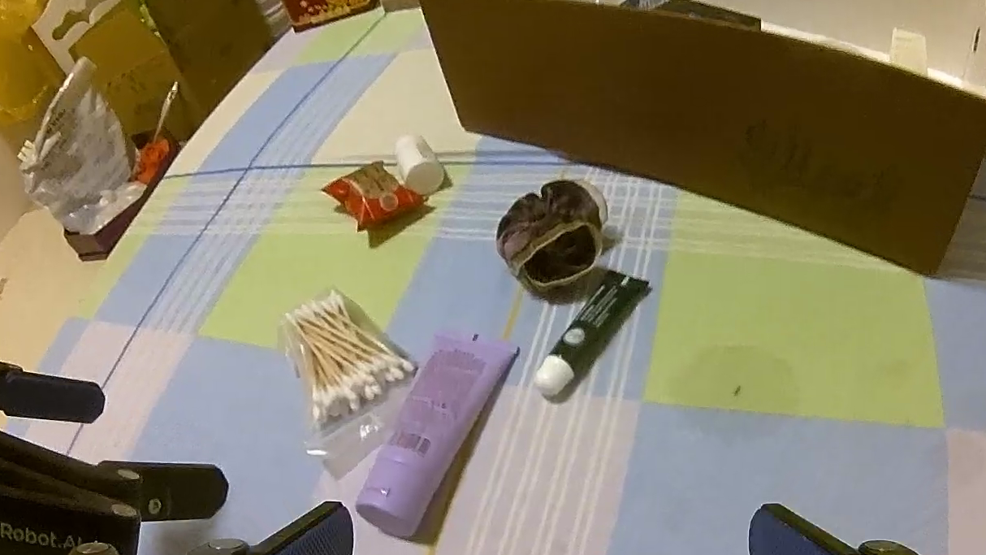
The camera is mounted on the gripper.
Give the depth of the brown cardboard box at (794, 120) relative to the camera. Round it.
27 centimeters
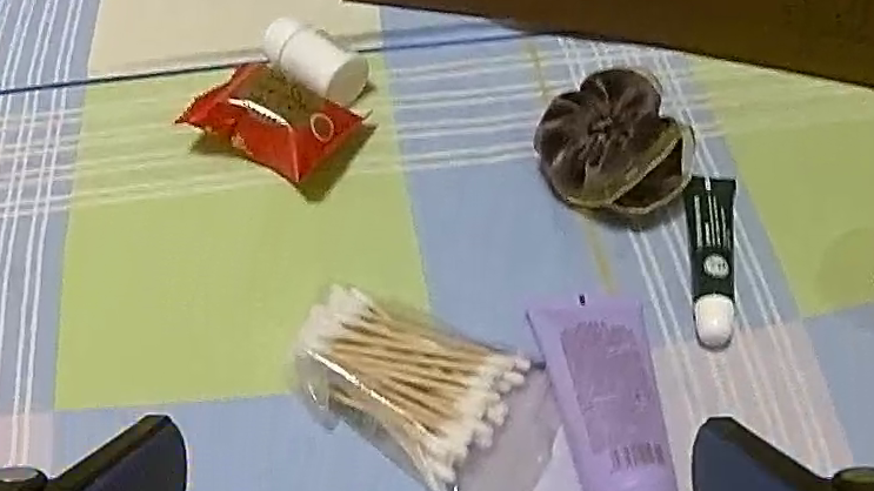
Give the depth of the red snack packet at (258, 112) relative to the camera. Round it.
35 centimeters
